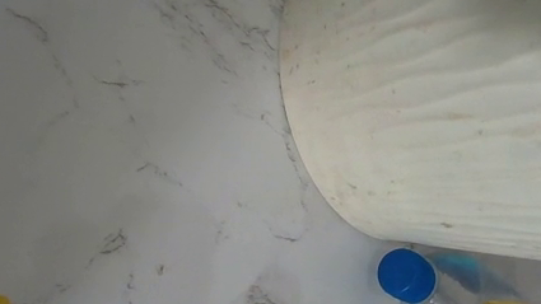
### Is the blue cap at pixel <406, 276> less wide than 22 millimeters? True or false?
false

### Which horizontal direction must the blue cap at pixel <406, 276> itself travel to be centred in the picture?
left

